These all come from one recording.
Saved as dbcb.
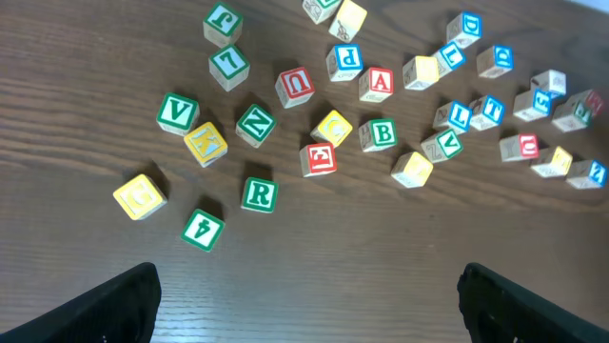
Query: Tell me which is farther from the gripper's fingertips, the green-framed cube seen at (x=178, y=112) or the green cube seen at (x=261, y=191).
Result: the green-framed cube
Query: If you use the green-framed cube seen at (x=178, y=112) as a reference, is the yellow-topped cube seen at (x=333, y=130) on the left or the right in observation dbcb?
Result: right
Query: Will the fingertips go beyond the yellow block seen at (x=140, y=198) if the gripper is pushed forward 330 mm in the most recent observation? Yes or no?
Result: yes
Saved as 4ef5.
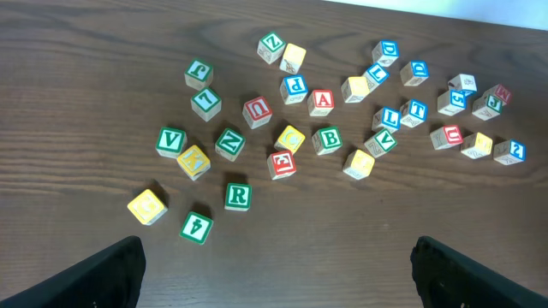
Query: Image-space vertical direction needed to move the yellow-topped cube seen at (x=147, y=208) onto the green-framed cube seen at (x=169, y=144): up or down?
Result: up
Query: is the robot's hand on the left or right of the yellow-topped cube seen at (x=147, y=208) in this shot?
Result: right
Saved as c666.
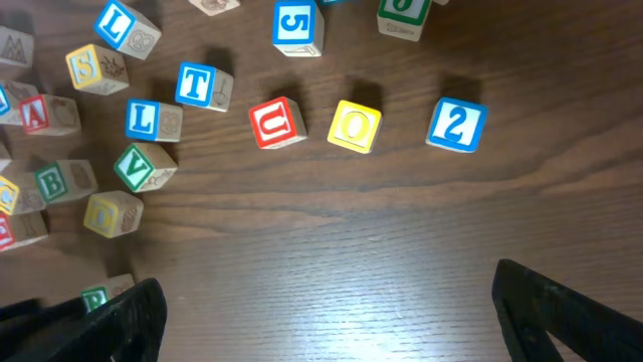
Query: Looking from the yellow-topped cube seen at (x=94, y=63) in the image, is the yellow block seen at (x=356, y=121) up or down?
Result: down
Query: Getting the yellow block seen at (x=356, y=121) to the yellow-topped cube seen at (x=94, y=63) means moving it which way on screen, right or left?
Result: left
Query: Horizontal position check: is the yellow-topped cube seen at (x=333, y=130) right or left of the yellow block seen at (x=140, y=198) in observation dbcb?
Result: right
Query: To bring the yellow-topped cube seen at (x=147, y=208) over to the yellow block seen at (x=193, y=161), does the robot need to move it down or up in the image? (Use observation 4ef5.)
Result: up
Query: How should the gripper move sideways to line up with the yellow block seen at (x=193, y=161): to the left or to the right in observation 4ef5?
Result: left
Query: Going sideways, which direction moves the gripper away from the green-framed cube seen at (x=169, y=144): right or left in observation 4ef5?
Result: right
